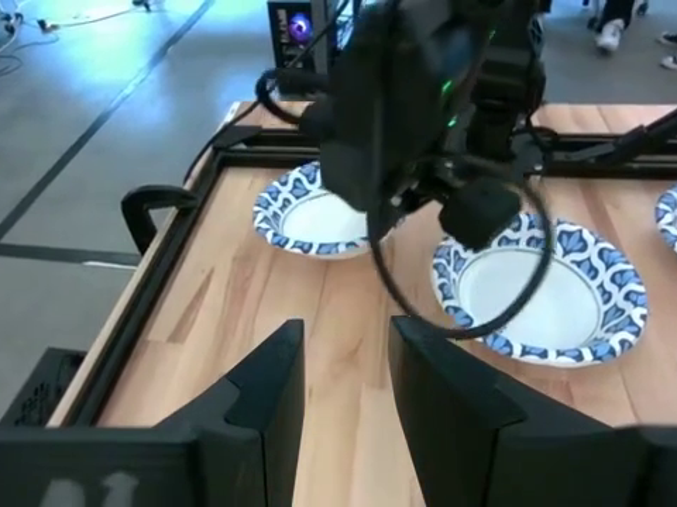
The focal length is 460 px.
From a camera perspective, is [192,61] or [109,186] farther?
[192,61]

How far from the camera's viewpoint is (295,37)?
227.9 cm

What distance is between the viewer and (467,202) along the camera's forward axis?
1.064ft

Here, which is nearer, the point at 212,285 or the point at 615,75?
the point at 212,285

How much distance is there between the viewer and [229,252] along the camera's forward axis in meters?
0.527

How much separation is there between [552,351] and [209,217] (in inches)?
16.05

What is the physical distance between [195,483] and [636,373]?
1.530ft

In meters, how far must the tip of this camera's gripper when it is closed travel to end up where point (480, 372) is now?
0.040

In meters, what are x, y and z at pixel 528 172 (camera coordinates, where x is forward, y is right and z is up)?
(0.586, 0.233, 0.100)

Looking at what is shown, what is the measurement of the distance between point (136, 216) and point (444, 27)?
0.456m

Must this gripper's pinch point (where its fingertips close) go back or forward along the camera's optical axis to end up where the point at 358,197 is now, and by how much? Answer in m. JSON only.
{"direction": "forward", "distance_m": 0.194}

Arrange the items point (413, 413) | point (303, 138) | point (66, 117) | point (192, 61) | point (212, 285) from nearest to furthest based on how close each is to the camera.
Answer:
1. point (413, 413)
2. point (212, 285)
3. point (303, 138)
4. point (66, 117)
5. point (192, 61)

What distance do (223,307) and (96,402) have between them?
147mm

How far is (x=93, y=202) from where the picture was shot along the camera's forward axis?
197.5 centimetres

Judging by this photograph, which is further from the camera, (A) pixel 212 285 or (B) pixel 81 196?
(B) pixel 81 196

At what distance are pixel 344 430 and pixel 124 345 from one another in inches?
8.89

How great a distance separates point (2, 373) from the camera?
1367mm

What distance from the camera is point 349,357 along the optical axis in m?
0.427

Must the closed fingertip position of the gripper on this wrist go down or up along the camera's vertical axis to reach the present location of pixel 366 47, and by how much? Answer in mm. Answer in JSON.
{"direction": "up", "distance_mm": 125}

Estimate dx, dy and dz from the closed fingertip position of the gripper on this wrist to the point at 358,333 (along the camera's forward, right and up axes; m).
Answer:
(0.335, 0.018, -0.057)

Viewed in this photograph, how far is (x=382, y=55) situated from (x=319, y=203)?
12.88 inches

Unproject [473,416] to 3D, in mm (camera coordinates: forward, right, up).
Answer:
(65, 19, -23)

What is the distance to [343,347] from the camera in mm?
435

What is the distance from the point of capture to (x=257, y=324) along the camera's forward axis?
17.88 inches

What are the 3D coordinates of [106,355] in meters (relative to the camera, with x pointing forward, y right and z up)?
(0.413, -0.219, -0.097)

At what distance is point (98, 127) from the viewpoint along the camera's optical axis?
243.8 centimetres

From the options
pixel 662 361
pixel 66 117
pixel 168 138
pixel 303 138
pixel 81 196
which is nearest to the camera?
pixel 662 361
